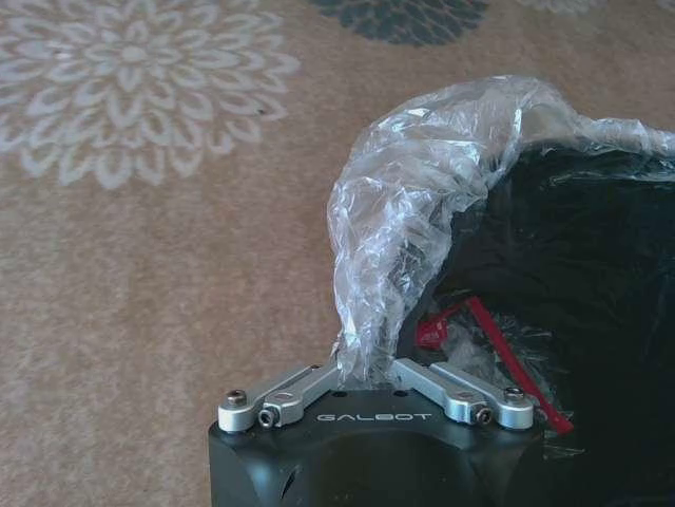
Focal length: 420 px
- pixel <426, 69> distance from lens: 66.4 centimeters
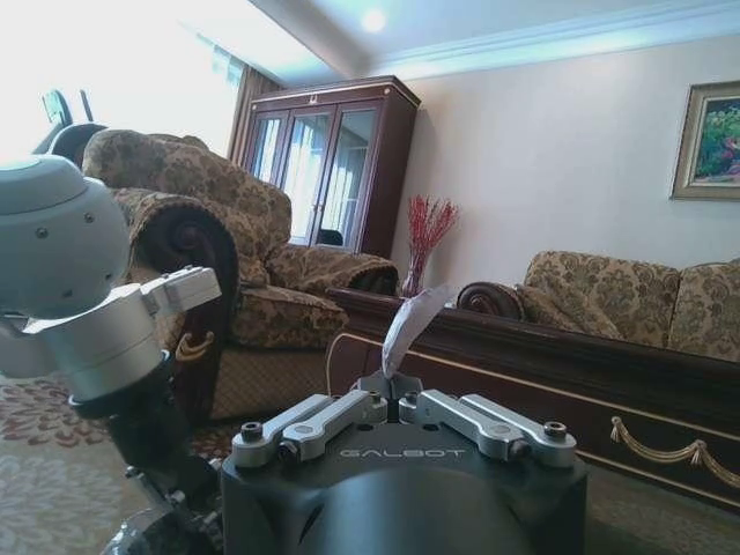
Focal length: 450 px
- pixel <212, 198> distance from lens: 190.2 centimeters
